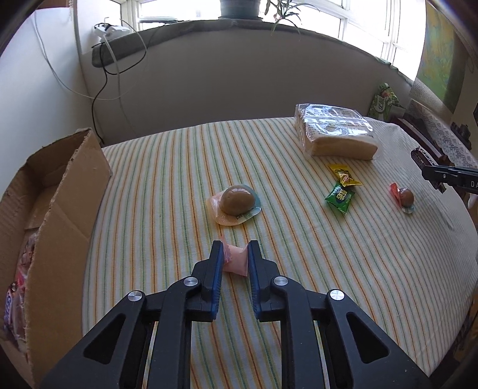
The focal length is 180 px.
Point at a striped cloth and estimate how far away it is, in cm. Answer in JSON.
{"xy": [166, 230], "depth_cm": 14.1}
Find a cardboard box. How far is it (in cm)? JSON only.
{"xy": [78, 177], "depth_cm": 11.4}
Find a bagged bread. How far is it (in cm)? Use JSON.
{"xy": [327, 130], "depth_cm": 18.8}
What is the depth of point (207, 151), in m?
0.21
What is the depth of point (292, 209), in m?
0.16
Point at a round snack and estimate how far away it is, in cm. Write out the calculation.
Pixel: (238, 200)
Opposite edges: (224, 213), (248, 189)
Size in the image = √((248 - 224)² + (213 - 189)²) = 34 px
Real size ≈ 2.7 cm
Depth = focal length × real size / size in the image = 180 × 2.7 / 34 = 14.3 cm
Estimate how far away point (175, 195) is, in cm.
16.5
